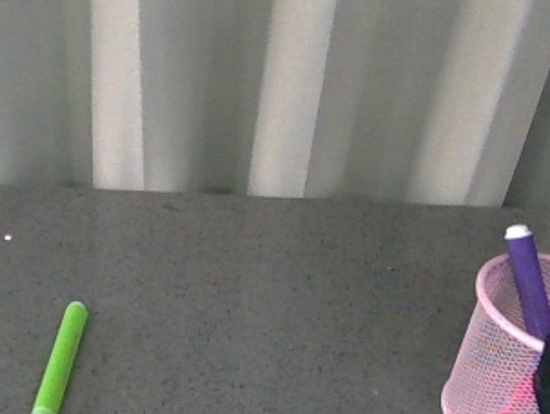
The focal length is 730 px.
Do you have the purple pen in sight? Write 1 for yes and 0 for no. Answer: 1
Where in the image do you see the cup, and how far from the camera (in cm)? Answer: (509, 387), 41.6 cm
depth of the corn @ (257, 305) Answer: corn not found
